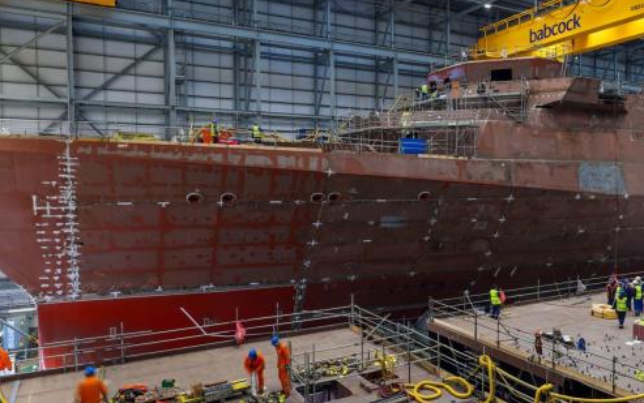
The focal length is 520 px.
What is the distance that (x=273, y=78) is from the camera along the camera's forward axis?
88.6 feet

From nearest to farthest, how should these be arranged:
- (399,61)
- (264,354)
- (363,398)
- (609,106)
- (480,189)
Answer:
(363,398) < (264,354) < (480,189) < (609,106) < (399,61)

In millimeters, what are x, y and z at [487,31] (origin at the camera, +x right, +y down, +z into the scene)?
(8931, -9074, 26338)

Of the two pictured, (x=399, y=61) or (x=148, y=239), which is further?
(x=399, y=61)

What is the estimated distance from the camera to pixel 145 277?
12.2 metres

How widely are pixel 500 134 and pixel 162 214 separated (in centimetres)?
844

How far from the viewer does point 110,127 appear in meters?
24.2

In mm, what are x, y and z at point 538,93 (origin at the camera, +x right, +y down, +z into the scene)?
(6540, -3257, 14634)

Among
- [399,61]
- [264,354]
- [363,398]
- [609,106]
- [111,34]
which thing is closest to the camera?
[363,398]

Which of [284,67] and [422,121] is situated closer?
[422,121]

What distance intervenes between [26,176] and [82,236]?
59.9 inches

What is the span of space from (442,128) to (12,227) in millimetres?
10130

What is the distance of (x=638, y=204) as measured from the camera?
15127 millimetres

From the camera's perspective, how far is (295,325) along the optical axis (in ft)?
41.4

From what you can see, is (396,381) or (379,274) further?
(379,274)

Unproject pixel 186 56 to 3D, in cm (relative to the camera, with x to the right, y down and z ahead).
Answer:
(-594, -674, 2531)

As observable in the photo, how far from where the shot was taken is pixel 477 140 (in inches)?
526

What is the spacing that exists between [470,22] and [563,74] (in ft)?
50.5

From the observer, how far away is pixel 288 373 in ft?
27.7

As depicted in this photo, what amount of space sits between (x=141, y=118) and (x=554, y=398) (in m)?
21.9

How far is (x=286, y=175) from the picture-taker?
37.5 ft

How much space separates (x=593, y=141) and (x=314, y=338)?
10.1 meters

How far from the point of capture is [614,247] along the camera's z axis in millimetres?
15406
